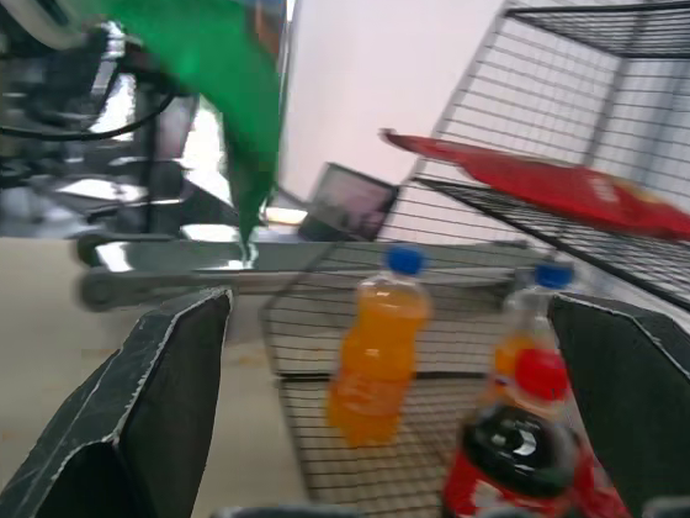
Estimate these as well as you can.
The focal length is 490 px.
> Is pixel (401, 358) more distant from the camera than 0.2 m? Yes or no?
yes
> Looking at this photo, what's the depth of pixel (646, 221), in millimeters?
around 303 mm
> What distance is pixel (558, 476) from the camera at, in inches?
around 9.5 in
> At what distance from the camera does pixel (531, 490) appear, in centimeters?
around 23.8 cm
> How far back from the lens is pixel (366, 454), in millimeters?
around 380 mm
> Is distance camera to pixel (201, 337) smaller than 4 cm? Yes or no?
no
